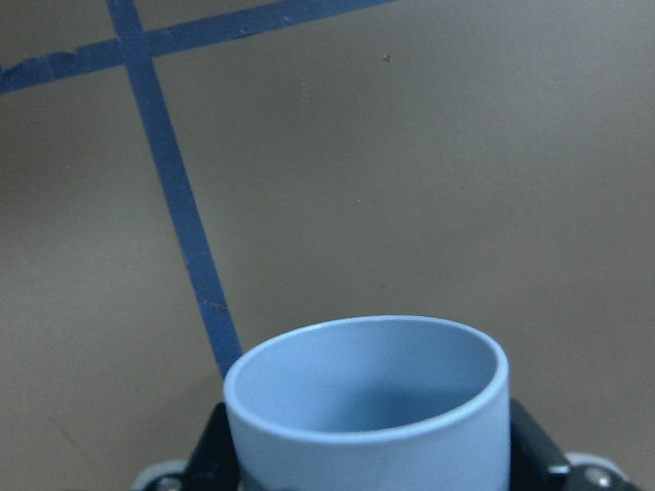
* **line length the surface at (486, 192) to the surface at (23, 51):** 18.5 cm
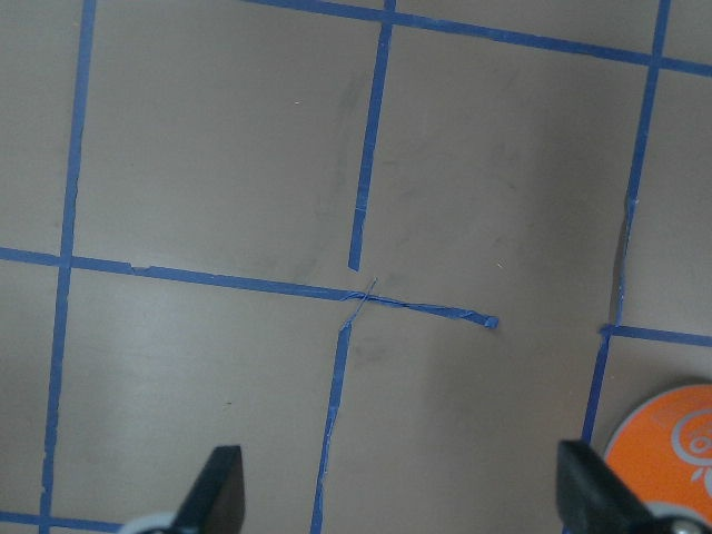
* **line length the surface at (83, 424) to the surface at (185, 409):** 9.1 cm
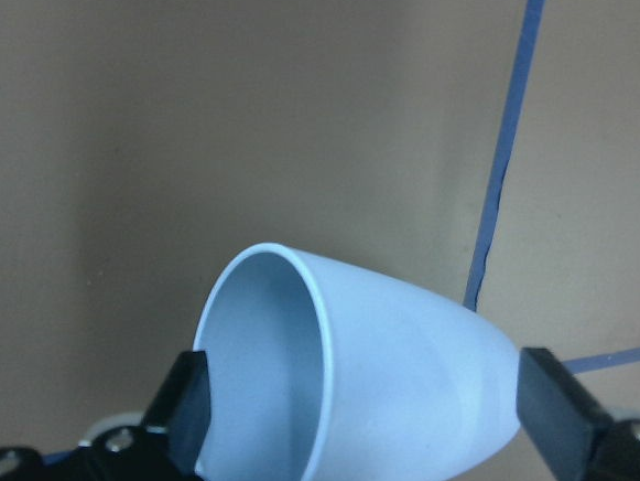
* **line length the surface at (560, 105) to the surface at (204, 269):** 18.5 cm
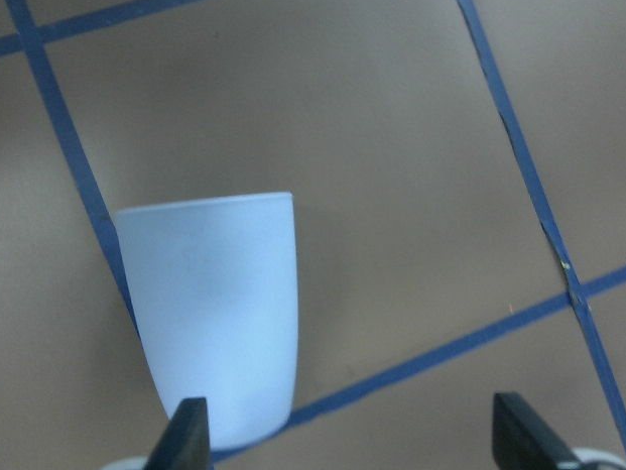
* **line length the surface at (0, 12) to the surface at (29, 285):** 14.2 cm
